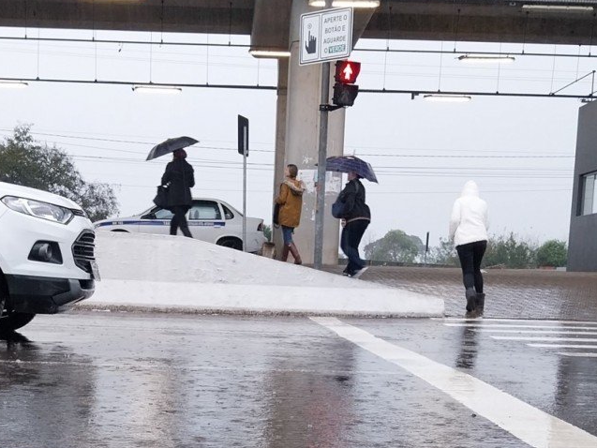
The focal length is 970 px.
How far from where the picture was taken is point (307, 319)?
11.3m

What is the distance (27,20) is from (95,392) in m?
26.9

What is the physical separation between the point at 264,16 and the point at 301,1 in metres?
4.08

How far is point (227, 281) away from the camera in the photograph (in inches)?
469

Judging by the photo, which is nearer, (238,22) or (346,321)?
(346,321)

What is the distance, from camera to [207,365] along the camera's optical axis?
6596 millimetres

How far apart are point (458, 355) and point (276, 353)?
153cm

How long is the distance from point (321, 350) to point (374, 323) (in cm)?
326

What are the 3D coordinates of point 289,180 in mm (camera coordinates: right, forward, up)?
(-167, 17408, 779)

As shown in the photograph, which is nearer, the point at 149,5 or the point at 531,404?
the point at 531,404

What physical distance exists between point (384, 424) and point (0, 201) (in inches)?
147

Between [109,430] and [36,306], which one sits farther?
[36,306]

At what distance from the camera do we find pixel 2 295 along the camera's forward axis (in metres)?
7.19

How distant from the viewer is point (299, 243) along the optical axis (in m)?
23.0

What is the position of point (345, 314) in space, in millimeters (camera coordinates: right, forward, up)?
(578, 11997, -1115)

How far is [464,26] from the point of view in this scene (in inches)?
1156

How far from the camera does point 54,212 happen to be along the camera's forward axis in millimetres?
7414

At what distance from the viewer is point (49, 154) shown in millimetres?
46336

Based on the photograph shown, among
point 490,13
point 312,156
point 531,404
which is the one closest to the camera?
point 531,404

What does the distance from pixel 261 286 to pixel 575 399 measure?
6.44 meters

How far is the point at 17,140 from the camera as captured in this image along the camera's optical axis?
46594mm

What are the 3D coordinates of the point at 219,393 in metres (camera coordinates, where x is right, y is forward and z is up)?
(-0.44, 5.47, -0.95)

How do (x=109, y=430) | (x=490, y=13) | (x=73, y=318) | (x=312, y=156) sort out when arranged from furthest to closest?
1. (x=490, y=13)
2. (x=312, y=156)
3. (x=73, y=318)
4. (x=109, y=430)
